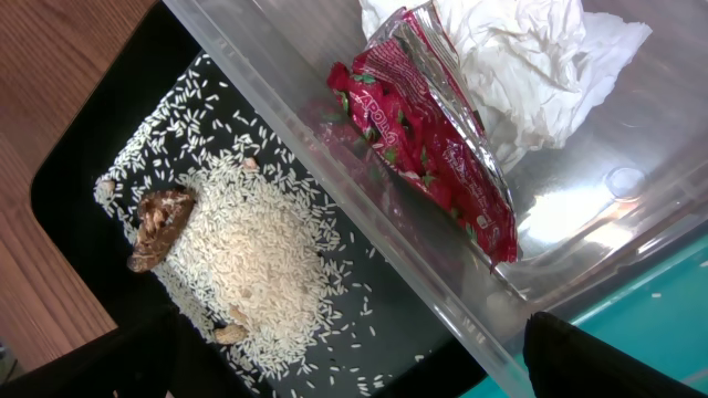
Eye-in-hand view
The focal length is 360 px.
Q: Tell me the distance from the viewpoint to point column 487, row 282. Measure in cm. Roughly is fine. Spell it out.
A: twenty centimetres
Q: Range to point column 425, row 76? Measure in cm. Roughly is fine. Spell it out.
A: sixteen centimetres
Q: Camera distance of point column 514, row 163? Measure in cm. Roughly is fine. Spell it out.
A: seventeen centimetres
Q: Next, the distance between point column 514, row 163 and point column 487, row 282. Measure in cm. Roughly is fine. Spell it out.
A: seven centimetres
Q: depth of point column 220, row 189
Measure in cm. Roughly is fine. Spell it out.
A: twenty-five centimetres
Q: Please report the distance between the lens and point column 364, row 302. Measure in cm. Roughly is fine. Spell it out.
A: twenty-three centimetres
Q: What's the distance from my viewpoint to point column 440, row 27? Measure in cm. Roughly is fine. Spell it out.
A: seventeen centimetres
